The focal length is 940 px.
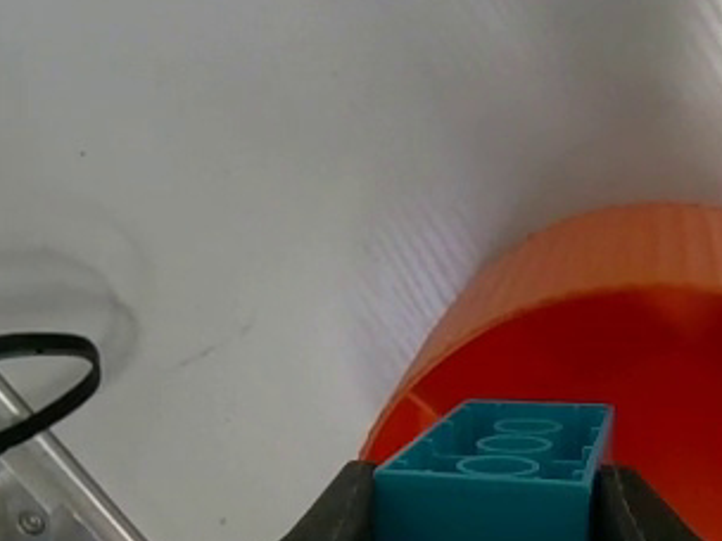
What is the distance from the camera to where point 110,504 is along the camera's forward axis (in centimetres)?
35.6

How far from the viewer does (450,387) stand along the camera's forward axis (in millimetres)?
257

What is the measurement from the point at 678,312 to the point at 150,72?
0.568 ft

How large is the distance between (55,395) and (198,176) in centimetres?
10.3

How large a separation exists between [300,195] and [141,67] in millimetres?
60

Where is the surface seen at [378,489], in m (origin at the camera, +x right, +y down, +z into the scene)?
(0.003, 0.032, 0.134)

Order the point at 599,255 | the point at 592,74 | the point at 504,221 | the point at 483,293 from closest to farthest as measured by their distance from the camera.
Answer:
the point at 599,255
the point at 483,293
the point at 592,74
the point at 504,221

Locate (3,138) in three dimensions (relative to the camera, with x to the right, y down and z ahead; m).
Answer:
(-0.111, -0.041, 0.320)

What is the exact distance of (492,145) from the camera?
0.274m

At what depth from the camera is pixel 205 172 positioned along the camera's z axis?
303mm

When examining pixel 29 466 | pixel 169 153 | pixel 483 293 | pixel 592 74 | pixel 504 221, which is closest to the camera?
pixel 483 293

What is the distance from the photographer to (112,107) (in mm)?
305

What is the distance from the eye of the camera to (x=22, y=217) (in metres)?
0.327

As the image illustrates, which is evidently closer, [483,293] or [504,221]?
[483,293]

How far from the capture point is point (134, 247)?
1.046 feet

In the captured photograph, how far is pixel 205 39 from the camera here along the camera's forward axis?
289 millimetres

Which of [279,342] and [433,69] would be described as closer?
[433,69]

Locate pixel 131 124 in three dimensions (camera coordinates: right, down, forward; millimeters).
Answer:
(-69, -44, 305)

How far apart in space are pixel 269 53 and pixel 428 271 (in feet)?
0.259

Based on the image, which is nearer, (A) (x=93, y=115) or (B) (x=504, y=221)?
(B) (x=504, y=221)

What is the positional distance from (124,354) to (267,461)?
0.060 meters

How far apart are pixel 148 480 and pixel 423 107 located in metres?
0.172

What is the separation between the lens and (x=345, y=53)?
0.278m
